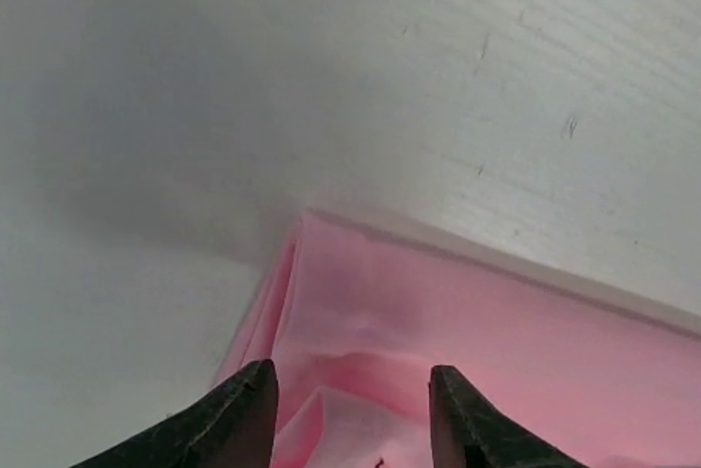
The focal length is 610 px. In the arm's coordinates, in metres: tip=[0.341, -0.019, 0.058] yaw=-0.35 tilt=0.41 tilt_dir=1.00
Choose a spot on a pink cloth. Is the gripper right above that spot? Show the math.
Pink cloth: at (358, 311)
Going straight down, the gripper lands at: (346, 342)
Error right in the image ≈ 0.004 m
Error up in the image ≈ 0.007 m
Image right, in the arm's axes = (cos(yaw), sin(yaw)) = (cos(-0.35), sin(-0.35)) = (0.939, -0.343)
Image up, in the arm's axes = (-sin(yaw), cos(yaw)) = (0.343, 0.939)
Move = error right × image right + error up × image up = 0.004 × (0.939, -0.343) + 0.007 × (0.343, 0.939) = (0.006, 0.005) m
Target = tip + move = (0.341, -0.019) + (0.006, 0.005) = (0.347, -0.014) m
Length of the move = √(0.006² + 0.005²) = 0.008 m
Lined up (within 0.02 m)? 0.008 < 0.02, so yes
